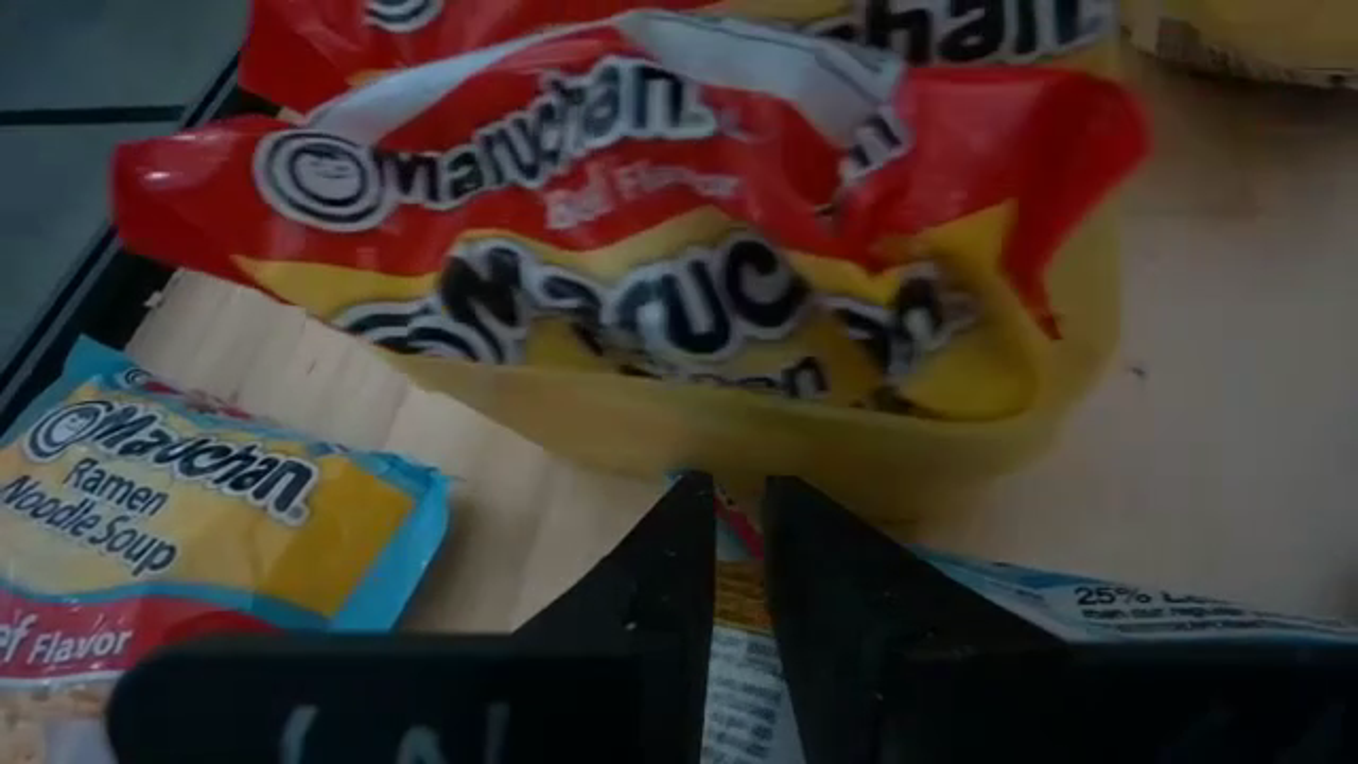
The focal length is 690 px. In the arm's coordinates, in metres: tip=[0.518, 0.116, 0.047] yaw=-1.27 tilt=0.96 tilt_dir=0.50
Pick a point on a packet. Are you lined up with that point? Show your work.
Packet: at (196, 523)
Where the gripper would land if it went straight down: (785, 582)
Error right in the image ≈ -0.117 m
Error up in the image ≈ 0.011 m
Image right, in the arm's axes = (cos(yaw), sin(yaw)) = (cos(-1.27), sin(-1.27)) = (0.296, -0.955)
Image up, in the arm's axes = (-sin(yaw), cos(yaw)) = (0.955, 0.296)
Move = error right · image right + error up · image up = -0.117 · (0.296, -0.955) + 0.011 · (0.955, 0.296) = (-0.024, 0.115) m
Target = tip + move = (0.518, 0.116) + (-0.024, 0.115) = (0.494, 0.231) m
Length of the move = √((-0.024)² + 0.115²) = 0.117 m
Lined up (within 0.02 m)? 0.117 ≥ 0.02, so no
